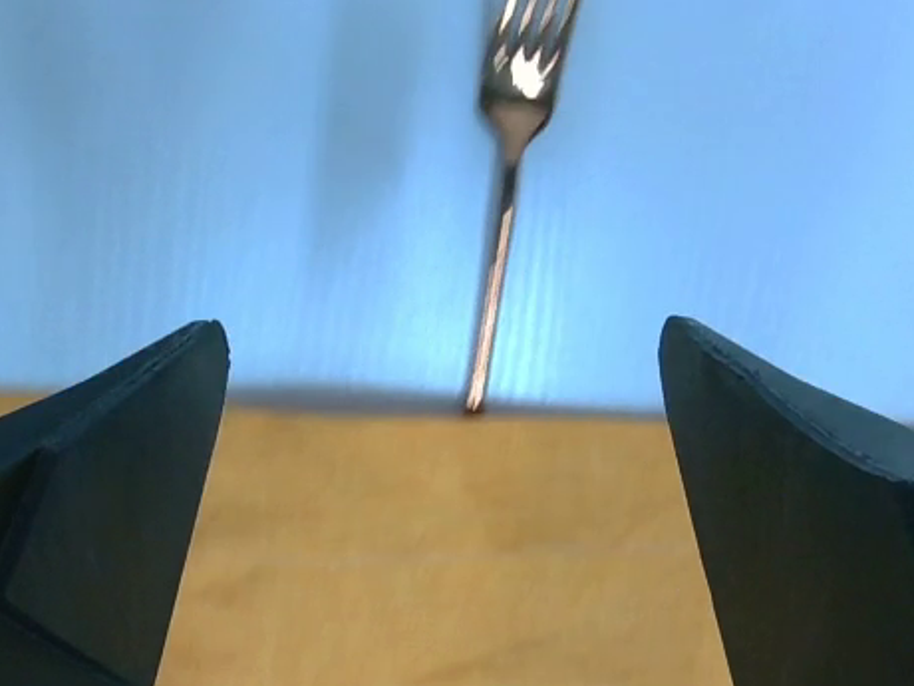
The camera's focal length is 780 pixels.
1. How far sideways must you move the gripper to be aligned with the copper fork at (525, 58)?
Compared with the fingertips, the copper fork at (525, 58) sits off to the side by 0.9 inches to the right.
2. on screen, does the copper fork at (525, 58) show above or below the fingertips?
In the photo, the copper fork at (525, 58) is above the fingertips.
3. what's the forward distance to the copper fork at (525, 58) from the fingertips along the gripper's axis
The along-axis distance from the fingertips to the copper fork at (525, 58) works out to 3.8 inches.
